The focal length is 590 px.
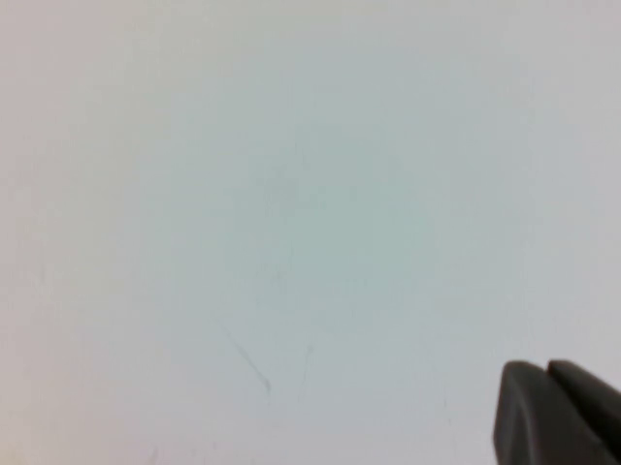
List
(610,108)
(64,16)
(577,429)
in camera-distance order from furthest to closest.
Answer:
(64,16)
(610,108)
(577,429)

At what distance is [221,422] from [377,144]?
261 mm

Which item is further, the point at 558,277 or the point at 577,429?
the point at 558,277

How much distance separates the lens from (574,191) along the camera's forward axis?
42.6cm

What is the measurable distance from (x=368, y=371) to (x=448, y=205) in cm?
14.3

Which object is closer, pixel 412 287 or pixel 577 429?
pixel 577 429

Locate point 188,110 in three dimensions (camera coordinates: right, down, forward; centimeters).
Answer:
(-9.7, -10.9, 48.0)

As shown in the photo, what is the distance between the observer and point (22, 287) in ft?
1.72

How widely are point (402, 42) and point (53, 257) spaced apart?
0.34 metres

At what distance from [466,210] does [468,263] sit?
0.04m

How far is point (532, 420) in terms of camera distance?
9.5 centimetres

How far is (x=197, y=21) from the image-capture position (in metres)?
0.47

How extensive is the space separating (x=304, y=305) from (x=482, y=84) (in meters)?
0.21

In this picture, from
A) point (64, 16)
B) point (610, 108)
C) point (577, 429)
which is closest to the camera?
point (577, 429)

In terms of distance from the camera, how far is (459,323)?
0.45 metres

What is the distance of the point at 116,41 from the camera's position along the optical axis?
48.8cm

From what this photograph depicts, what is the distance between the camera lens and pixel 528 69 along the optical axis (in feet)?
1.40

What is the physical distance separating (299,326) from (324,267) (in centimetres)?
5.2

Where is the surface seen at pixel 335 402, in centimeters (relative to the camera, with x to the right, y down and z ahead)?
(2.1, 12.6, 47.0)

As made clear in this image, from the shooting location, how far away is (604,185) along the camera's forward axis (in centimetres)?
42.2

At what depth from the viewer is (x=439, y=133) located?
441 mm

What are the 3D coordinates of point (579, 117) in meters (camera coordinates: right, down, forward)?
(0.193, -0.091, 0.422)

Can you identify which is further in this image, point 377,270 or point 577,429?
point 377,270
